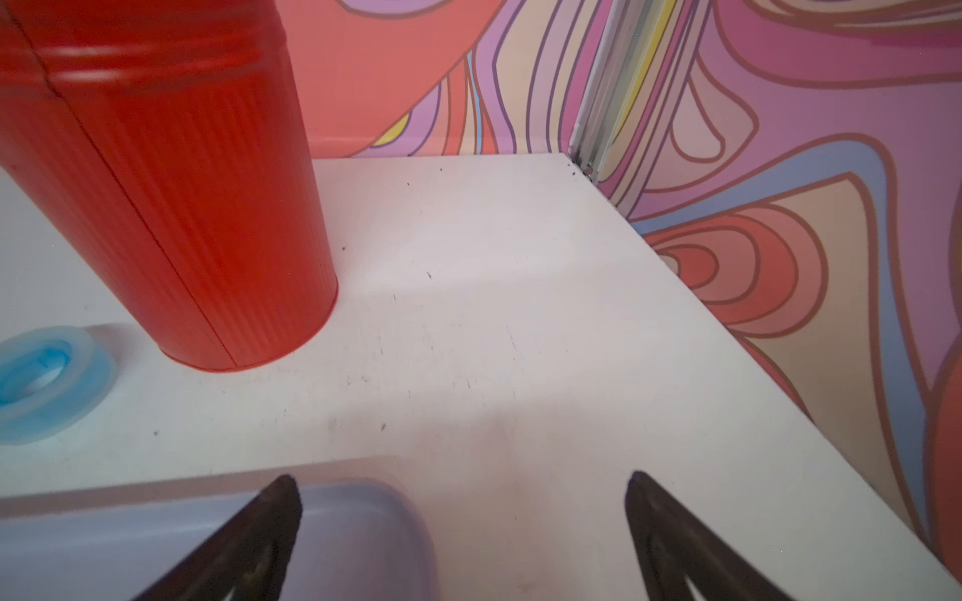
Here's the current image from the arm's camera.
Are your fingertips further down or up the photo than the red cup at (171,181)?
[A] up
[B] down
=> B
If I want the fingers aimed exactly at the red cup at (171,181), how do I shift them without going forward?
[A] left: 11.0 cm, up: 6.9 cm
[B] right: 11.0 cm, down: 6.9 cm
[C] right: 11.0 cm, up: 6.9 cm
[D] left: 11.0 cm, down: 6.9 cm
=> A
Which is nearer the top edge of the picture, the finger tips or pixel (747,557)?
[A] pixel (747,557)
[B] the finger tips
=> B
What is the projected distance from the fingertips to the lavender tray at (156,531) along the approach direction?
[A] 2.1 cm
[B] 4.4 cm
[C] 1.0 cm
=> A
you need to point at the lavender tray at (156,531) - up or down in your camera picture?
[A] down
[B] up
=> A
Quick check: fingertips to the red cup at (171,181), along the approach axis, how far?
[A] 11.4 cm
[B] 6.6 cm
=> B
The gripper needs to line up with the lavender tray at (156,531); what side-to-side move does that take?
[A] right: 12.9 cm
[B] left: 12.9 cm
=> B
